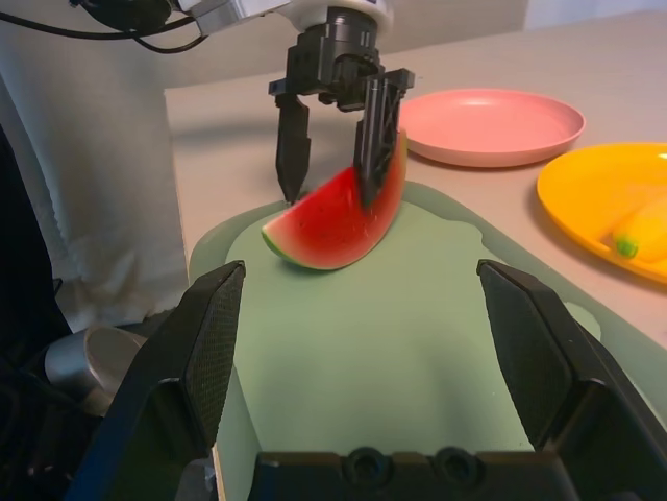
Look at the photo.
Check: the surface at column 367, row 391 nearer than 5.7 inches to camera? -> No.
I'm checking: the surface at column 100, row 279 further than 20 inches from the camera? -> Yes.
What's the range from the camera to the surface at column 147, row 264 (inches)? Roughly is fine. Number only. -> 43
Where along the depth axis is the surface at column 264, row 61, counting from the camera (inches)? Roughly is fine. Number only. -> 35
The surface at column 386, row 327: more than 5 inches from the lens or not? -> Yes.
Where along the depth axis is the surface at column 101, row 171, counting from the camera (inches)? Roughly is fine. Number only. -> 37
